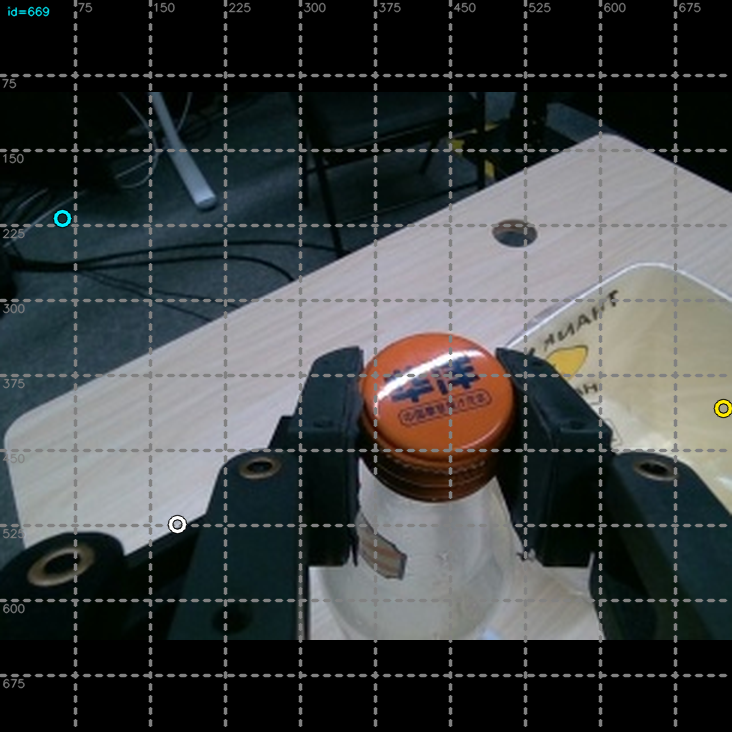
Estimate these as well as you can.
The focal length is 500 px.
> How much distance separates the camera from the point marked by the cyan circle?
173.9 cm
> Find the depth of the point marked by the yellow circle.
32.7 cm
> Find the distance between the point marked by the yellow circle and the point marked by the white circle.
41.0 cm
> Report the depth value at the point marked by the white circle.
39.5 cm
